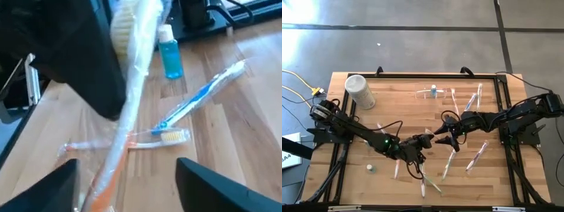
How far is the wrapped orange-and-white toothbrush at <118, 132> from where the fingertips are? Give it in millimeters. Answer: 22
